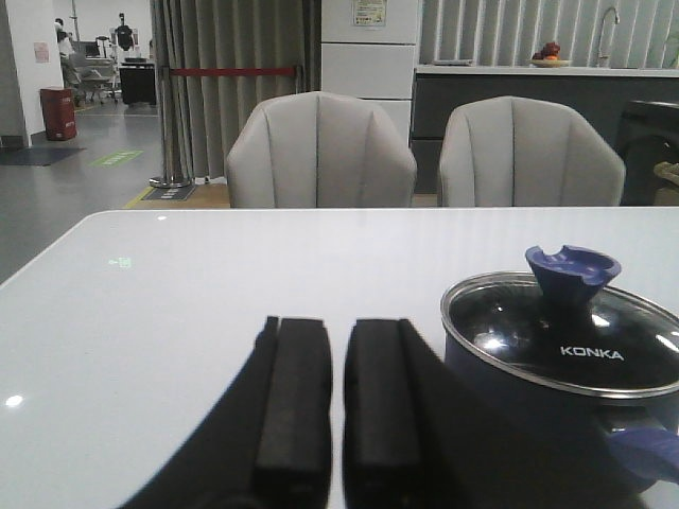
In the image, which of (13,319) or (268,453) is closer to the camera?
(268,453)

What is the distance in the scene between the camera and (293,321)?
0.107m

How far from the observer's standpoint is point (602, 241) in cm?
80.3

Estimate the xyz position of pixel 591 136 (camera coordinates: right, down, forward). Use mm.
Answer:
(640, -242, 1337)

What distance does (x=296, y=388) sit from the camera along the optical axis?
0.087 meters

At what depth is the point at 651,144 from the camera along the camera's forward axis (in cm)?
207.3

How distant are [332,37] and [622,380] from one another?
3009mm

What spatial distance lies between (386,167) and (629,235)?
2.049ft

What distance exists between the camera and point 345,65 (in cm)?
309.4

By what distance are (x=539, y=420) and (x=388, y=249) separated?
445mm

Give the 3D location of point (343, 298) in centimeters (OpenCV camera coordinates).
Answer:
(0.3, 7.8, 59.8)

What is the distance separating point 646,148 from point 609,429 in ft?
7.016

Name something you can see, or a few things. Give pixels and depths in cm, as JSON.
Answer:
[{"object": "pot", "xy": [530, 407], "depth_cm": 31.5}]

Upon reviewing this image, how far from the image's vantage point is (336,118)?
4.521 feet

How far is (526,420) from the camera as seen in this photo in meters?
0.321

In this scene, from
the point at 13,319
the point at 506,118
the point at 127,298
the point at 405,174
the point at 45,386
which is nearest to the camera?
the point at 45,386

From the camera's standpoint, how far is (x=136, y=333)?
51.6 cm

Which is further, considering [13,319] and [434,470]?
[13,319]
